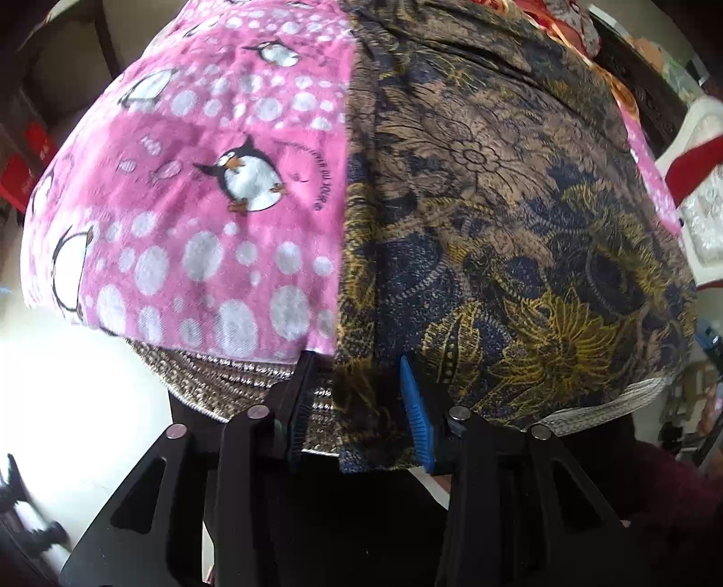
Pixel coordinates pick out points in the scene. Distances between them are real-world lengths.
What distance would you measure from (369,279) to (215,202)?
0.085 m

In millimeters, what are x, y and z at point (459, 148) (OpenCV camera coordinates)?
(66, -96, 154)

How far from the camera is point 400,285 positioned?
0.408ft

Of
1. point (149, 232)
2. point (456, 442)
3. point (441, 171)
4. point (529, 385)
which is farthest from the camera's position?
point (441, 171)

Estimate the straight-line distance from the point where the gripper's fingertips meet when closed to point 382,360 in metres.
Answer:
0.020

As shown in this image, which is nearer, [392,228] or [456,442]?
[456,442]

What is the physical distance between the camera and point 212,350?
10.3 centimetres

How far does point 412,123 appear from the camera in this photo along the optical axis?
154 millimetres

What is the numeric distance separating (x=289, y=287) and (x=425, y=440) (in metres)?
0.081

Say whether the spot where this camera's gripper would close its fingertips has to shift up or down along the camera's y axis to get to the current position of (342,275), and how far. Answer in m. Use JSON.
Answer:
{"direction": "up", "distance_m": 0.044}

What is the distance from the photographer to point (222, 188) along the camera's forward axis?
12.3 centimetres

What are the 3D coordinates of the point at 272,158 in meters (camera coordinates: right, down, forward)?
(-0.046, -0.075, 0.135)

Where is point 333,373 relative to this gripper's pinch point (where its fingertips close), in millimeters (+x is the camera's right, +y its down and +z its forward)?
(-10, -3, -18)

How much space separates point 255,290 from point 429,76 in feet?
0.693

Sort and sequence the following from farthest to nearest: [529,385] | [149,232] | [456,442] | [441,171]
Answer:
[441,171]
[529,385]
[149,232]
[456,442]

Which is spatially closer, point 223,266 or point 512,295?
point 223,266

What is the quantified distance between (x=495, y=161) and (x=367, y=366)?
0.152m

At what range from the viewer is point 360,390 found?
0.109 metres

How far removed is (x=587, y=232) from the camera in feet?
0.498

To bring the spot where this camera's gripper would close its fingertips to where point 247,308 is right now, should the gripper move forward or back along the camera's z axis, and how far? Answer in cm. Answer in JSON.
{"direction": "back", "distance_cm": 2.0}

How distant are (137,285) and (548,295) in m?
0.211

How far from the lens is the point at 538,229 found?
0.144 m

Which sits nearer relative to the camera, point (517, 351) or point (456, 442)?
point (456, 442)

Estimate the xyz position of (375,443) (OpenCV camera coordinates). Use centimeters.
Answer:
(0.7, 6.1, 10.4)

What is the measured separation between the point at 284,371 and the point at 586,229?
22.4 centimetres

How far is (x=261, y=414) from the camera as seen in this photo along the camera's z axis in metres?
0.078

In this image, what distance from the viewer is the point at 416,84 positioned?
0.168m
